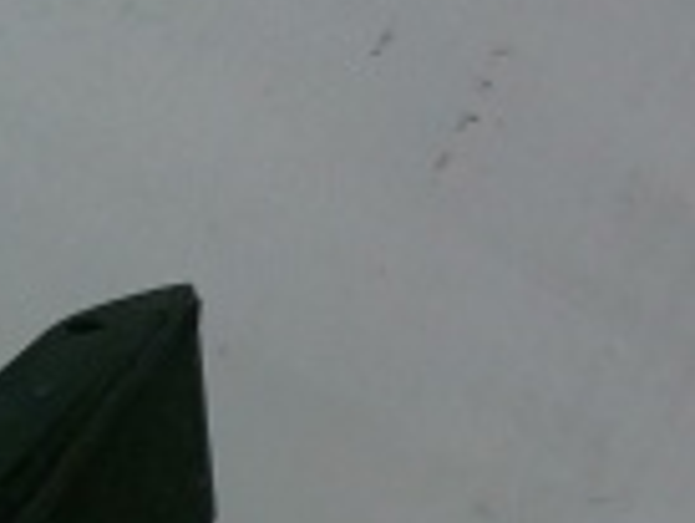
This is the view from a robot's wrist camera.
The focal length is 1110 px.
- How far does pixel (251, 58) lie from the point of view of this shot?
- 10.9 in
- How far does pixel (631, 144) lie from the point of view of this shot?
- 10.1 in
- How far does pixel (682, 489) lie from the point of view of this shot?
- 9.9 in
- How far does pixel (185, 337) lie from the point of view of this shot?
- 3.8 in
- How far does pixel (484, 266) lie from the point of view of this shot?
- 10.3 in
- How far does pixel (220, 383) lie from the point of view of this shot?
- 10.8 in
